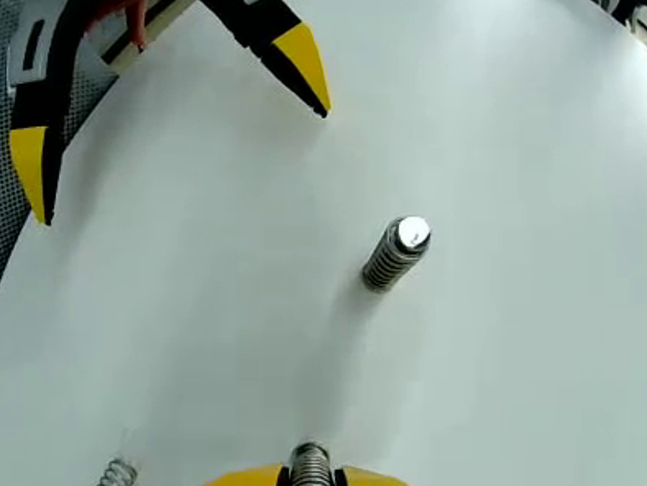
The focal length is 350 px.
need distance the surface at column 330, row 355 to the surface at column 385, row 286
A rough figure will do. Reply in plain English.
Answer:
The vector from the surface at column 330, row 355 to the surface at column 385, row 286 has a length of 4 centimetres.
how much farther is the surface at column 120, row 86 compared to the surface at column 385, row 286
A rough figure will do. Reply in plain English.
Answer:
The depth offset of the surface at column 120, row 86 relative to the surface at column 385, row 286 is 5 centimetres.
If you measured straight from the surface at column 357, row 329 to the surface at column 120, row 86 with a ruler, what would you get? A rough figure will do. Reply in plain English.
Answer:
The surface at column 357, row 329 and the surface at column 120, row 86 are 23 centimetres apart.
Next, the distance between the surface at column 232, row 463 and the surface at column 468, row 255. A rough figure will do. Reply in plain English.
Answer:
Going straight from the surface at column 232, row 463 to the surface at column 468, row 255 covers 16 centimetres.
which one closer to camera, the surface at column 232, row 463 or the surface at column 477, row 217? Reply in plain English.
Answer:
Of the surface at column 477, row 217 and the surface at column 232, row 463, the one nearer the lens is the surface at column 232, row 463.
Distance of the surface at column 468, row 255 from the lens? A rough figure will do. Reply in plain English.
Answer:
The surface at column 468, row 255 sits 18 centimetres from the camera.
